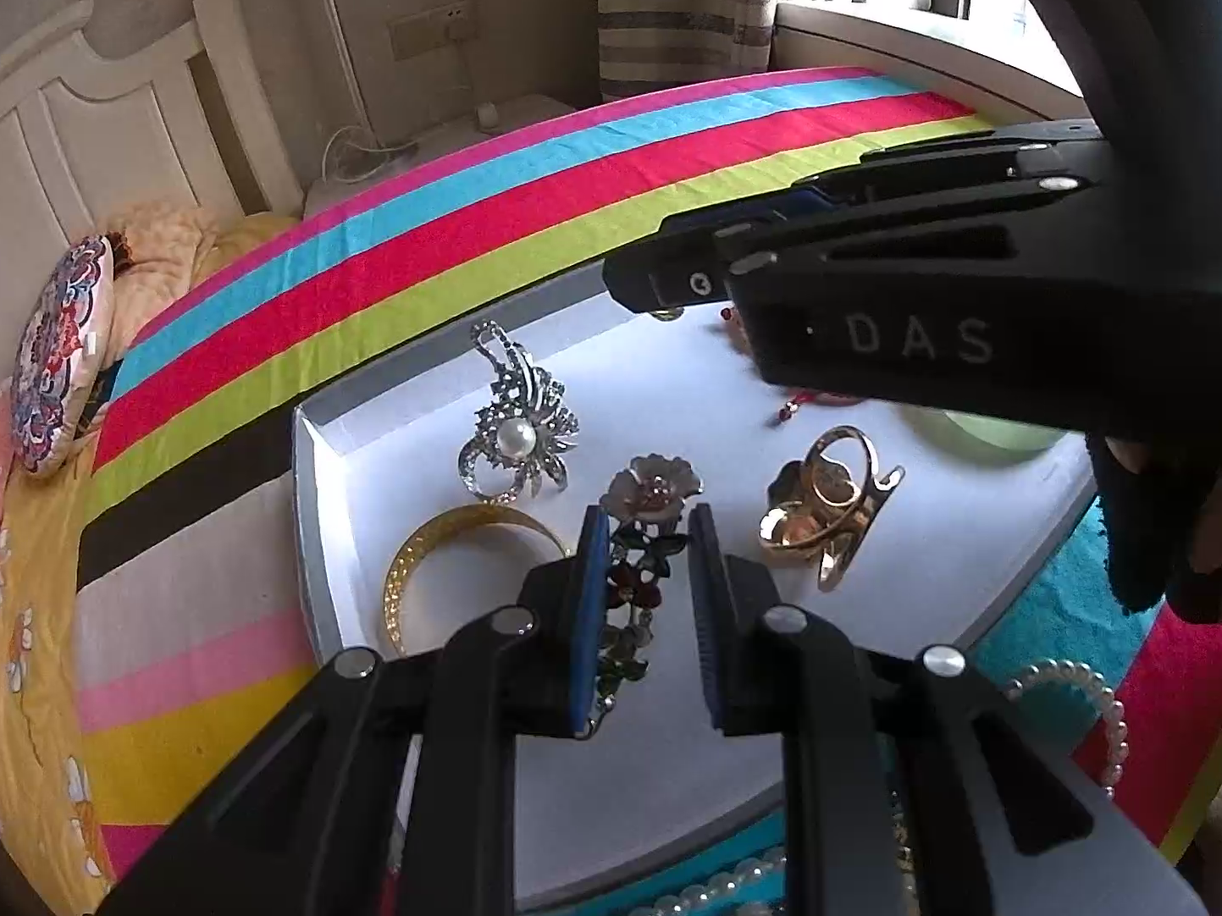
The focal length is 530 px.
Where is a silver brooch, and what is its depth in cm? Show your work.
Position in the image: (526, 427)
Endpoints: (512, 501), (527, 352)
Apparent size = √((527 - 512)² + (501 - 352)²) = 150 px
True size ≈ 4.6 cm
Distance = focal length · true size / apparent size = 530 · 4.6 / 150 = 16.3 cm
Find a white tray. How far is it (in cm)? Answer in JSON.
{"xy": [973, 519], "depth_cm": 14.2}
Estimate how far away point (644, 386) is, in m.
0.19
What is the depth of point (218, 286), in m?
0.29
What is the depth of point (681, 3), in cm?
63.6
